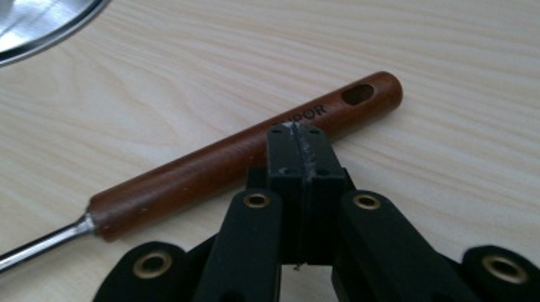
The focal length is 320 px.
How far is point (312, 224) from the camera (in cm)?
7.6
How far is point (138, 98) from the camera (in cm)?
15.5
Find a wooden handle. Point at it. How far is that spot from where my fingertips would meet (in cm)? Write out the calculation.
Where the fingertips would meet: pixel (285, 148), depth ~ 11.2 cm
Wooden handle: pixel (206, 172), depth ~ 11.5 cm
Forward = object depth - fingertip depth = 11.5 - 11.2 = 0.3 cm
Right of the fingertips ~ -2.8 cm
Down from the fingertips ~ 0.9 cm
Straight-line distance = sqrt(forward**2 + right**2 + down**2) = sqrt(0.3**2 + (-2.8)**2 + 0.9**2) = 3.0 cm
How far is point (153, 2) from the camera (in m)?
0.201
